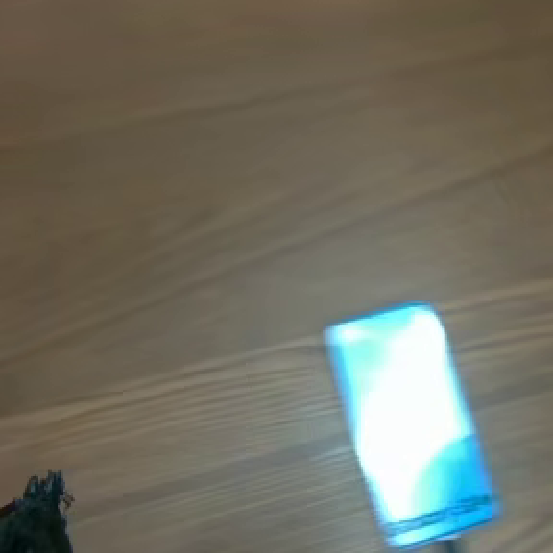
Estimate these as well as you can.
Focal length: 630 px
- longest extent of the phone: 15.9 cm.
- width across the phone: 8.1 cm.
